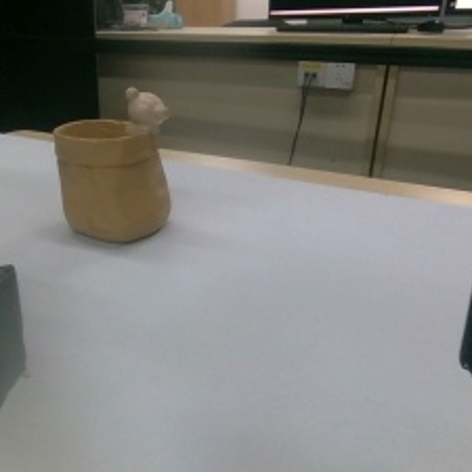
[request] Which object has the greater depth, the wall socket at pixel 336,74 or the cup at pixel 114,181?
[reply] I think the wall socket.
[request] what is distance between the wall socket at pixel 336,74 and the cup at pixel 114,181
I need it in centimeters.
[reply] My estimate is 124.4 centimeters.
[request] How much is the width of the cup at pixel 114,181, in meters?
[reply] Close to 0.074 meters.
